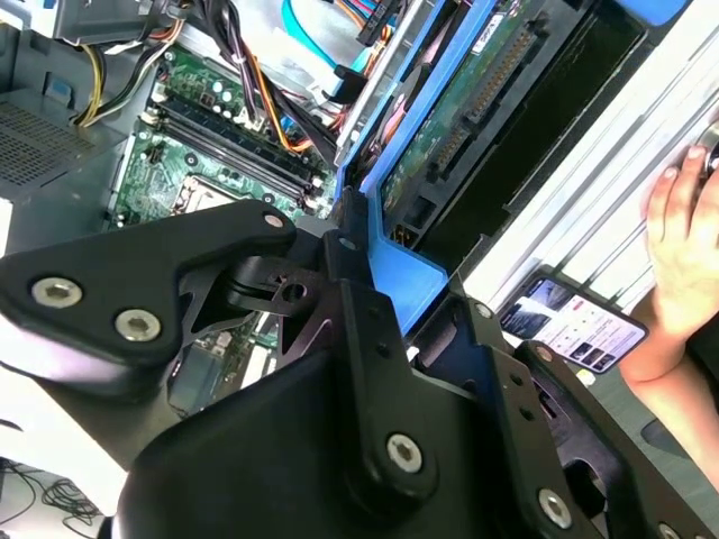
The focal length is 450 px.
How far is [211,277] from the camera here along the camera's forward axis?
0.300 feet

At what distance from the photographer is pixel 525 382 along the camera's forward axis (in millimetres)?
94

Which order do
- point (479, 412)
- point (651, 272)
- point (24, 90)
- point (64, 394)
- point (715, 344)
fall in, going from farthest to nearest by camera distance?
1. point (715, 344)
2. point (651, 272)
3. point (24, 90)
4. point (479, 412)
5. point (64, 394)

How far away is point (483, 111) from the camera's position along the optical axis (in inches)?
4.58

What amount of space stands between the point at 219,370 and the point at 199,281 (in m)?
0.39

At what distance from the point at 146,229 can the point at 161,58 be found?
0.33 metres

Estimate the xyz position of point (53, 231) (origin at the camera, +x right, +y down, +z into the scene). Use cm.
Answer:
(-23.4, -2.7, 33.7)

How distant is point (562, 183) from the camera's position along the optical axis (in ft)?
1.36

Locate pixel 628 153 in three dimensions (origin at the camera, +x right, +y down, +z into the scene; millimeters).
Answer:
(245, -103, 399)

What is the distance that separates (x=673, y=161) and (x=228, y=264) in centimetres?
44.9

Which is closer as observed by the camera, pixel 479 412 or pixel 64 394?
pixel 64 394

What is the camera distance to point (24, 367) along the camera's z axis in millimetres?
62

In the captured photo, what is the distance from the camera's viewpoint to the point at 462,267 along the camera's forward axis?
0.442 ft

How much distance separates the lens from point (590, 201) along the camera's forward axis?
42.3 centimetres

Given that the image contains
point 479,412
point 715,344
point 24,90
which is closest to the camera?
point 479,412

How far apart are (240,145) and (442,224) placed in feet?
0.94

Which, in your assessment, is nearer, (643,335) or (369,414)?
(369,414)

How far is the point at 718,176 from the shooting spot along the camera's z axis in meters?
0.37

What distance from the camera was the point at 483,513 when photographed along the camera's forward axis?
0.07 meters

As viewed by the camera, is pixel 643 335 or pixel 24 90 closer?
pixel 24 90

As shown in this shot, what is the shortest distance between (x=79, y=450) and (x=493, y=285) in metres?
0.45

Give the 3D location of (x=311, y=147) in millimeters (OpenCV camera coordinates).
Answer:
(-40, -103, 385)

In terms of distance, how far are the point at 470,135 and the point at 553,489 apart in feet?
0.28
